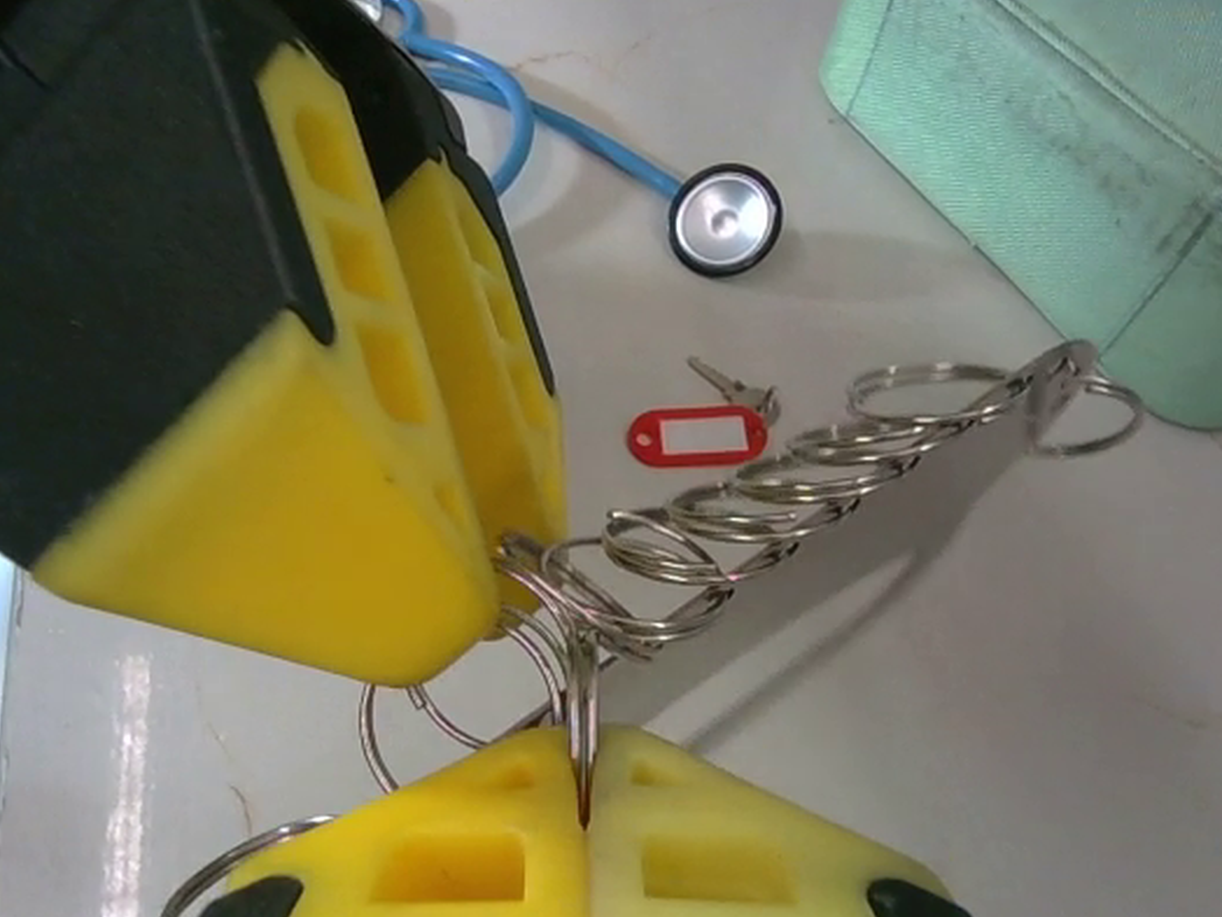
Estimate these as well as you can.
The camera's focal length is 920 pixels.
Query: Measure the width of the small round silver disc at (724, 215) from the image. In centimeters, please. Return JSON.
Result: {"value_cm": 4.3}
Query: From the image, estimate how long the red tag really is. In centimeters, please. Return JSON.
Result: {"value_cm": 4.8}
